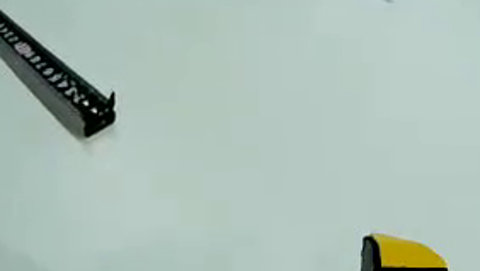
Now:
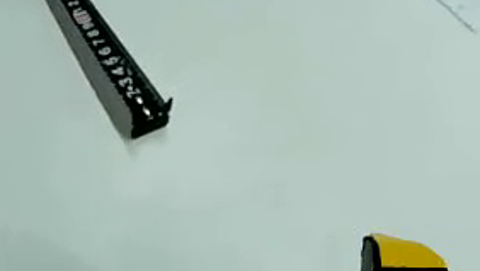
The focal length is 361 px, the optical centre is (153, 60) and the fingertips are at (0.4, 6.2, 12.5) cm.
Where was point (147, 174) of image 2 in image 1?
[104, 169]
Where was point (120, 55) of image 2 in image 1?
[62, 72]
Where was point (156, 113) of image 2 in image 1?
[102, 110]
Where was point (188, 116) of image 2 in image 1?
[134, 113]
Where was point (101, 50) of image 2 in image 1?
[44, 71]
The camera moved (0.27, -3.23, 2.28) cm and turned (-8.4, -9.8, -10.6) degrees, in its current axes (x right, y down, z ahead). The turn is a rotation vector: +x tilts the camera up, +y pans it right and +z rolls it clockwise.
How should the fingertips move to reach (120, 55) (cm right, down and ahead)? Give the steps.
Same point in image 1: (62, 72)
Lens distortion: small
Without the rotation = (62, 72) rotated by (8.4, 9.8, 10.6) degrees = (129, 8)
Shift in y = 8 − 55 = -47 px
Pixels from centre = 8 − 60 = -52 px
Depth = (focal length × move down − pixels from centre × move ahead) ÷ shift = (361 × (-3.23) − (-52) × 2.28) ÷ (-47) = (-1166.03 − (-118.56)) ÷ (-47) = -1047.47 ÷ (-47) = 22.3 cm
Right of the camera = (x − centre x) × depth ÷ focal length = (120 − 153) × 22.3 ÷ 361 = -2.0 cm
Down from the camera = (y − centre y) × depth ÷ focal length = (55 − 60) × 22.3 ÷ 361 = -0.3 cm
Offset = (right, down, depth) − fingertips = (-2.0, -0.3, 22.3) − (0.4, 6.2, 12.5) = (-2.4, -6.5, 9.8) cm
If I closed now, would that point be between the fingertips? no
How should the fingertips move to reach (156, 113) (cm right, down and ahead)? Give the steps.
Same point in image 1: (102, 110)
Lens distortion: small
Without the rotation = (102, 110) rotated by (8.4, 9.8, 10.6) degrees = (161, 52)
Shift in y = 52 − 113 = -61 px
Pixels from centre = 52 − 60 = -8 px
Depth = (focal length × move down − pixels from centre × move ahead) ÷ shift = (361 × (-3.23) − (-8) × 2.28) ÷ (-61) = (-1166.03 − (-18.24)) ÷ (-61) = -1147.79 ÷ (-61) = 18.8 cm
Right of the camera = (x − centre x) × depth ÷ focal length = (156 − 153) × 18.8 ÷ 361 = 0.2 cm
Down from the camera = (y − centre y) × depth ÷ focal length = (113 − 60) × 18.8 ÷ 361 = 2.8 cm
Offset = (right, down, depth) − fingertips = (0.2, 2.8, 18.8) − (0.4, 6.2, 12.5) = (-0.2, -3.4, 6.3) cm
If I closed now, would that point be between the fingertips? no
